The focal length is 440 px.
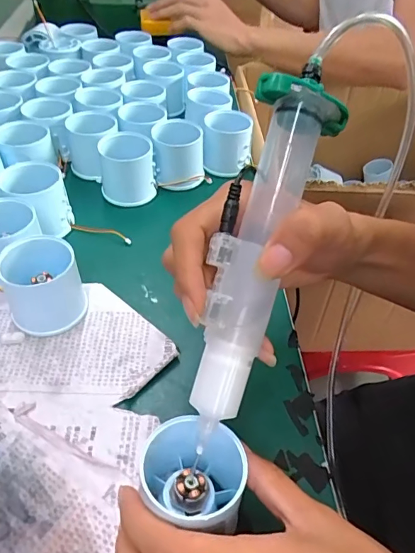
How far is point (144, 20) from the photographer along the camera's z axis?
691mm

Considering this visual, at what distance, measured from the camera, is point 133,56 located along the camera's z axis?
1.893ft

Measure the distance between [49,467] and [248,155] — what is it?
1.152 feet

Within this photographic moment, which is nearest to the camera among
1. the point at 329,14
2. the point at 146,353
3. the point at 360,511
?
the point at 146,353

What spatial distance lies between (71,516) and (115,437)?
0.048 meters

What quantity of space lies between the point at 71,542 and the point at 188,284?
0.147 metres

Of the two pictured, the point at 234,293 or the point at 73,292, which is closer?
the point at 234,293

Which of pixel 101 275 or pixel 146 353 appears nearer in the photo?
pixel 146 353

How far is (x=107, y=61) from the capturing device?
0.562 m

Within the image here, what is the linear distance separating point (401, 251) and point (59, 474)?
10.32 inches

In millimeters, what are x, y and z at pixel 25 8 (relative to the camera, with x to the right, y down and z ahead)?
(-374, -551, 904)

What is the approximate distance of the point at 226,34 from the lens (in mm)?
648

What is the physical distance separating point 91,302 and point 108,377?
70mm

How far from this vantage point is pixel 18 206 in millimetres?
350

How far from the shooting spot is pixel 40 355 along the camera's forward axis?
1.015ft

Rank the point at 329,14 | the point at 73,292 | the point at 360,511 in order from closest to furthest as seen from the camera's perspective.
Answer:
the point at 73,292 < the point at 360,511 < the point at 329,14

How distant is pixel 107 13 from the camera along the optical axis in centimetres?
71.2

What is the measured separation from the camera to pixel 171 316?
33.7 centimetres

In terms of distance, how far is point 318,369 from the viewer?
2.392ft

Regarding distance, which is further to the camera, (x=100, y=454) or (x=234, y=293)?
(x=100, y=454)

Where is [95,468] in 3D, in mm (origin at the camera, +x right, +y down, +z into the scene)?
(-65, 111, 255)

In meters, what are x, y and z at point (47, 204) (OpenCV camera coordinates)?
(-0.135, -0.060, 0.370)

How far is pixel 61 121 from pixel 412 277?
0.363 meters
